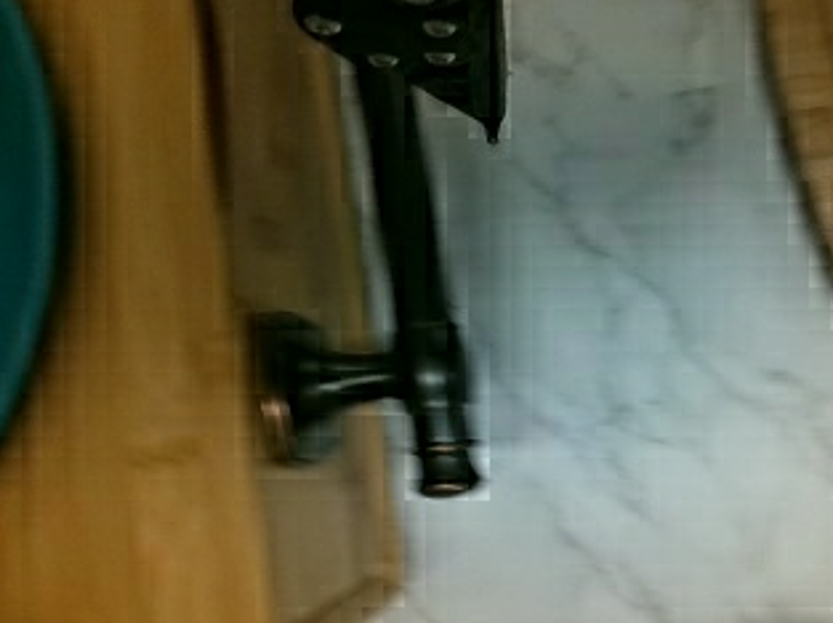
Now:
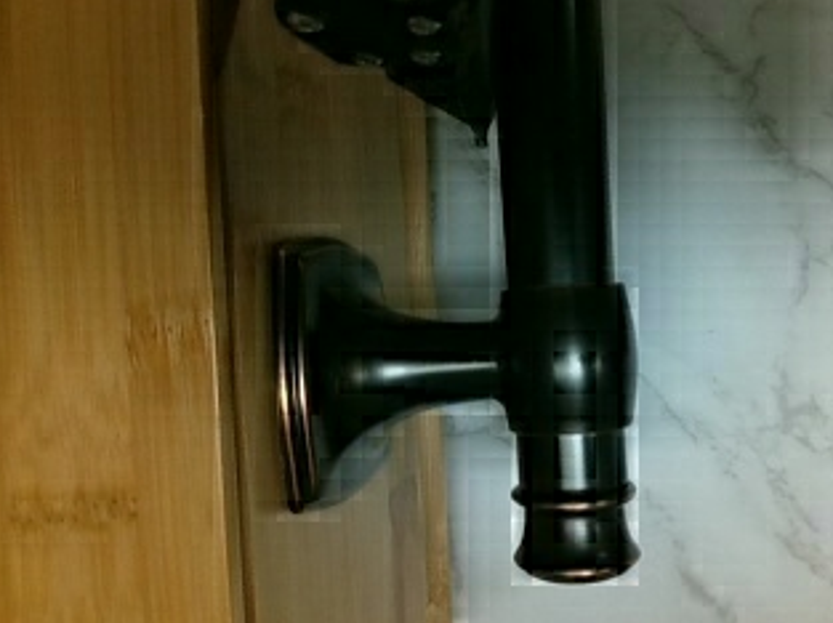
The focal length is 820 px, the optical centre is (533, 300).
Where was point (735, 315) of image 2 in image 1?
[571, 351]
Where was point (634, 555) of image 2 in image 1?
[481, 478]
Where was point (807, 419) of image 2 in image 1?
[626, 414]
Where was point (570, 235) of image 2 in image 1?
[424, 298]
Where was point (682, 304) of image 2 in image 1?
[536, 348]
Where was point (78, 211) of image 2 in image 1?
[162, 304]
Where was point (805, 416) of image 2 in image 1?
[624, 413]
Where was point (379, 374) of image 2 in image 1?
[324, 386]
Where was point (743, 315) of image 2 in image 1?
[576, 350]
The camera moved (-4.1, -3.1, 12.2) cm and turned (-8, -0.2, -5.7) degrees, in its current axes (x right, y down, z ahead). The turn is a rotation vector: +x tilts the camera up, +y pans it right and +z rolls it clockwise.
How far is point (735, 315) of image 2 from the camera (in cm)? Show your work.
Match in image 1: (571, 351)
Lens distortion: small
Without the rotation = (571, 351) rotated by (8, 0.2, 5.7) degrees = (574, 240)
Disparity in x = 574 - 735 = -161 px
Pixels from centre = 574 - 533 = 41 px
Depth = (focal length · move right - pixels from centre · move ahead) / disparity = (820 · (-4.1) - 41 · 12.2) / (-161) = (-3362 - 500.2) / (-161) = -3862.2 / (-161) = 24.0 cm
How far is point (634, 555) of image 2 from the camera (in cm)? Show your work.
Match in image 1: (481, 478)
Lens distortion: small
Without the rotation = (481, 478) rotated by (8, 0.2, 5.7) degrees = (473, 355)
Disparity in y = 355 - 555 = -200 px
Pixels from centre = 355 - 300 = 55 px
Depth = (focal length · move down - pixels from centre · move ahead) / disparity = (820 · (-3.1) - 55 · 12.2) / (-200) = (-2542 - 671) / (-200) = -3213 / (-200) = 16.1 cm
